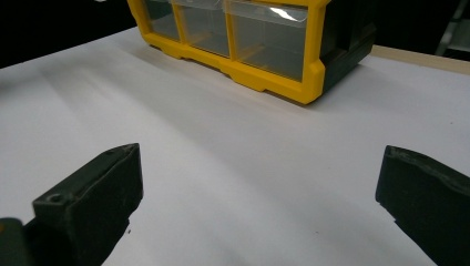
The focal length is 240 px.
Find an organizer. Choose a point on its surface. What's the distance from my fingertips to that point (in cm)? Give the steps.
Where the fingertips would meet: at (253, 146), depth ≈ 11.2 cm
Organizer: at (286, 45), depth ≈ 26.6 cm
Forward = object depth - fingertip depth = 26.6 - 11.2 = 15.4 cm
Right of the fingertips ≈ 4.9 cm
Down from the fingertips ≈ -10.3 cm
Distance = √(forward² + right² + down²) = √(15.4² + 4.9² + (-10.3)²) = 19.2 cm
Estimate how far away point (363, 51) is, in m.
0.311
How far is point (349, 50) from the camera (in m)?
0.279
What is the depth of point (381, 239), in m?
0.161
